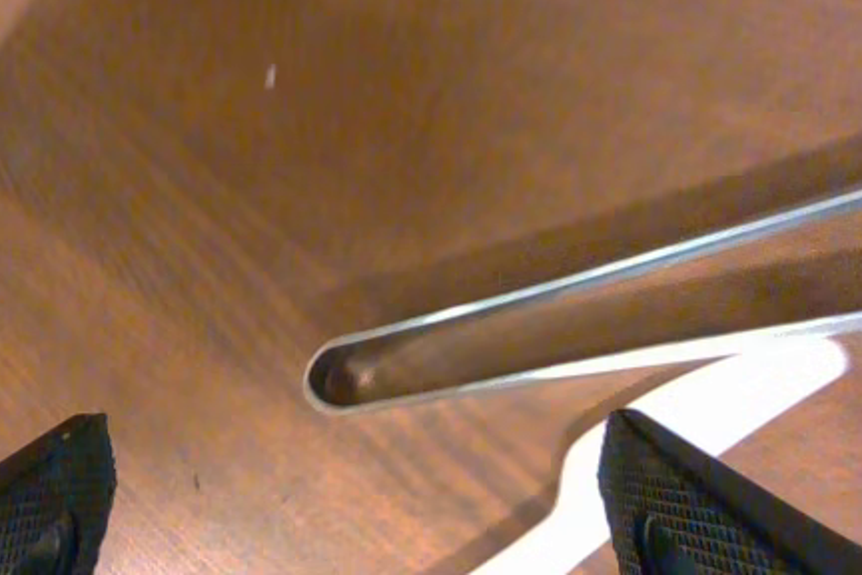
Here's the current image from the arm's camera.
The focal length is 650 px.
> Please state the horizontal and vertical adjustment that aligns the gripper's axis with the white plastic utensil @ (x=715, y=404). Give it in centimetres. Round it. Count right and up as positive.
[10, -5]
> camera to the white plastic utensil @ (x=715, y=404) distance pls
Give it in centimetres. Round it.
17
